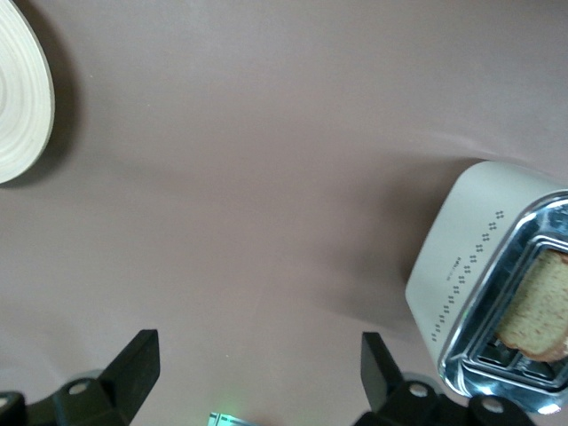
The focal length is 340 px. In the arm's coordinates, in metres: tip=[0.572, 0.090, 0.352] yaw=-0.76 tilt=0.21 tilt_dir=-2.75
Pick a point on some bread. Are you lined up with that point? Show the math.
Bread: at (533, 326)
Going straight down, the gripper lands at: (296, 181)
Offset right in the picture ≈ 0.239 m
Offset up in the picture ≈ -0.099 m
Picture right, in the arm's axes = (cos(yaw), sin(yaw)) = (cos(-0.76), sin(-0.76)) = (0.725, -0.689)
Picture up, in the arm's axes = (-sin(yaw), cos(yaw)) = (0.689, 0.725)
Move = offset right × picture right + offset up × picture up = 0.239 × (0.725, -0.689) + (-0.099) × (0.689, 0.725) = (0.105, -0.236) m
New position = tip + move = (0.572, 0.090) + (0.105, -0.236) = (0.677, -0.146) m
Length of the move = √(0.105² + (-0.236)²) = 0.258 m
Lined up (within 0.02 m)? 0.258 ≥ 0.02, so no
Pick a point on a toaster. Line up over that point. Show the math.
Toaster: at (503, 212)
Going straight down, the gripper lands at: (296, 181)
Offset right in the picture ≈ 0.215 m
Offset up in the picture ≈ 0.002 m
Picture right, in the arm's axes = (cos(yaw), sin(yaw)) = (cos(-0.76), sin(-0.76)) = (0.725, -0.689)
Picture up, in the arm's axes = (-sin(yaw), cos(yaw)) = (0.689, 0.725)
Move = offset right × picture right + offset up × picture up = 0.215 × (0.725, -0.689) + 0.002 × (0.689, 0.725) = (0.157, -0.147) m
New position = tip + move = (0.572, 0.090) + (0.157, -0.147) = (0.729, -0.057) m
Length of the move = √(0.157² + (-0.147)²) = 0.215 m
Already lined up (within 0.02 m)? 0.215 ≥ 0.02, so no
